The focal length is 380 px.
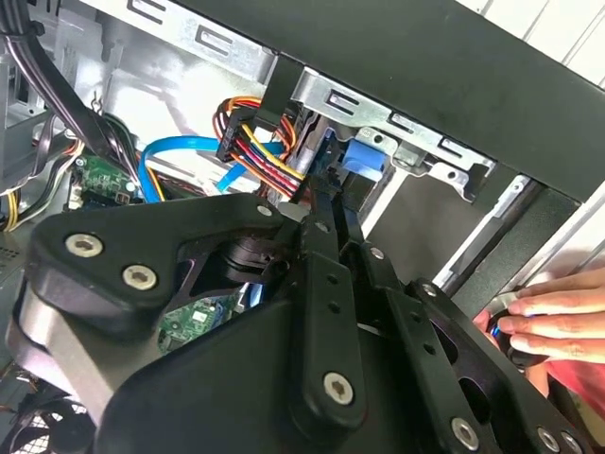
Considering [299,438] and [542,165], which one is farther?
[542,165]

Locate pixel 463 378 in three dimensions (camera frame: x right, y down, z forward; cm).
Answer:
(4.4, 4.1, 9.9)

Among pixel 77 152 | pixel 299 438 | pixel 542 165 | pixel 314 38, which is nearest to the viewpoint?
pixel 299 438

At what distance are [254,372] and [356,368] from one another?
0.019 m

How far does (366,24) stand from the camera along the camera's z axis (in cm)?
11.6

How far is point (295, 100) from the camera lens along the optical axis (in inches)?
5.23

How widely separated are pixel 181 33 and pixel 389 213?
0.217 m

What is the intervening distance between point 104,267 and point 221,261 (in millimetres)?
43

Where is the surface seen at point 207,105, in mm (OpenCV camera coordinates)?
(-74, -95, 297)

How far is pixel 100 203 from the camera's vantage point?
31.3cm

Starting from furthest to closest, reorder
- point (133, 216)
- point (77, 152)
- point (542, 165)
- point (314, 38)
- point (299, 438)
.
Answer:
point (77, 152), point (542, 165), point (314, 38), point (133, 216), point (299, 438)

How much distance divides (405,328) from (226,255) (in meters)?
0.052

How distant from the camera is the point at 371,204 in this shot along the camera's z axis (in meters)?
0.171

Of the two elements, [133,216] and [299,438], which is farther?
[133,216]

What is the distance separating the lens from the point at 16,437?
1.044ft

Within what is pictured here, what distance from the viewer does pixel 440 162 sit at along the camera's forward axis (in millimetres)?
154

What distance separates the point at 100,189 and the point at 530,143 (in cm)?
31.0

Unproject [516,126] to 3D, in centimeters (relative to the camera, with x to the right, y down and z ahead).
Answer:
(7.6, -3.5, 13.2)

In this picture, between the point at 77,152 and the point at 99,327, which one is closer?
the point at 99,327

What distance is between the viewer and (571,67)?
291 millimetres

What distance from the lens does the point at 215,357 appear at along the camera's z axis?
2.58 inches

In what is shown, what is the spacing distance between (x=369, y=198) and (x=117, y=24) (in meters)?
0.184

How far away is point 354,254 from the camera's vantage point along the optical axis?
127mm
